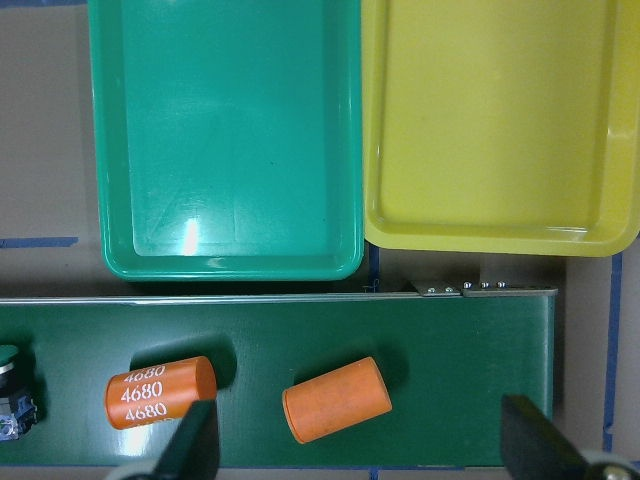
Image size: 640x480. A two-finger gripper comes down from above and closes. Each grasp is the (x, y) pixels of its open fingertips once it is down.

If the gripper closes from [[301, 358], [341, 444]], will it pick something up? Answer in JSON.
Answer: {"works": true}

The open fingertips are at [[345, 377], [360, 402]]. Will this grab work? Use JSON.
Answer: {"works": false, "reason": "too_narrow"}

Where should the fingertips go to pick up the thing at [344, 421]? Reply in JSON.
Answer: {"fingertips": [[322, 360], [351, 431]]}

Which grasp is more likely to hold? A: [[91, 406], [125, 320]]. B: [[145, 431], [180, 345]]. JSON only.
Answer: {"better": "B", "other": "misses"}

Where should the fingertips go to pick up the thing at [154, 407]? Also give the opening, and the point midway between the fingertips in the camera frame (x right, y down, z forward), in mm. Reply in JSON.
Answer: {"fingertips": [[153, 352], [174, 424]], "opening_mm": 67, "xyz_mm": [-139, 131, 407]}

